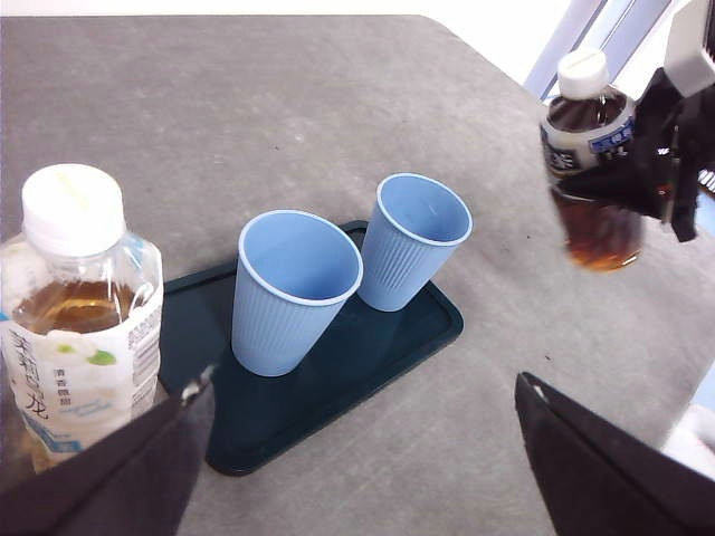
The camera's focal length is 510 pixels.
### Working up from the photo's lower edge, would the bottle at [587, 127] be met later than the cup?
yes

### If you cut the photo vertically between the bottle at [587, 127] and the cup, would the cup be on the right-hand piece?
no

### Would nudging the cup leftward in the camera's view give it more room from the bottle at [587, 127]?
yes

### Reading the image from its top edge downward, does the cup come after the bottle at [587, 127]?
yes

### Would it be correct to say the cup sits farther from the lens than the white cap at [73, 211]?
yes

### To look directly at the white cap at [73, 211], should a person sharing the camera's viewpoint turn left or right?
left

